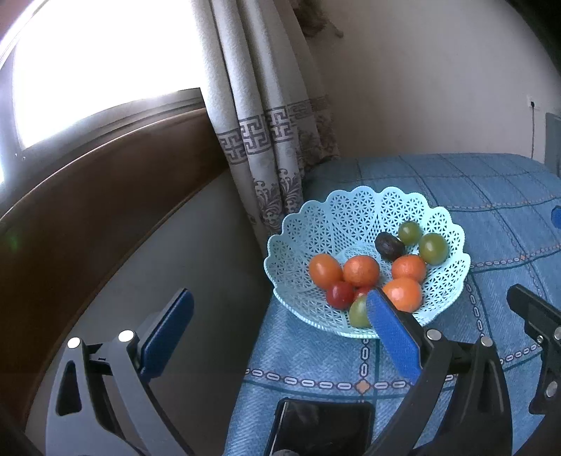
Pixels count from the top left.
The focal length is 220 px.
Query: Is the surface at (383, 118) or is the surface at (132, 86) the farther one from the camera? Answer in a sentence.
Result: Between the surface at (383, 118) and the surface at (132, 86), the more distant from the lens is the surface at (383, 118).
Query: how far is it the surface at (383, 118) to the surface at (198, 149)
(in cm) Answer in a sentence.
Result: Between the surface at (383, 118) and the surface at (198, 149), the distance is 105.3 centimeters.
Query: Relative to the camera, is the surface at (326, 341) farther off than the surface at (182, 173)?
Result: no
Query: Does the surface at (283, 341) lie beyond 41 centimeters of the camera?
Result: no
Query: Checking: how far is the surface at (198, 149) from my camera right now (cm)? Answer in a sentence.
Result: Looking through the camera, the surface at (198, 149) is about 28.6 centimeters away.
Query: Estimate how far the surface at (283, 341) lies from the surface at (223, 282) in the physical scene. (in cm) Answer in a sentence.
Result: distance from the surface at (223, 282) to the surface at (283, 341) is roughly 15.6 centimeters
